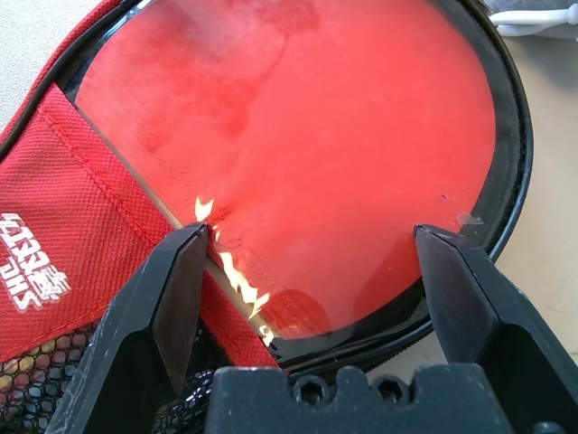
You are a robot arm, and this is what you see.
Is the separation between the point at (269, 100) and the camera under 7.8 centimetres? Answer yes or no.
No
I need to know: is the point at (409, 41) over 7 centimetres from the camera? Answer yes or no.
Yes
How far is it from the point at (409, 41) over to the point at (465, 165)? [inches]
2.2
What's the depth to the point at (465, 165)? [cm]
13.1
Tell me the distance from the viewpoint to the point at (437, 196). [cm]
12.7
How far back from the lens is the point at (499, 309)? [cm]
7.4
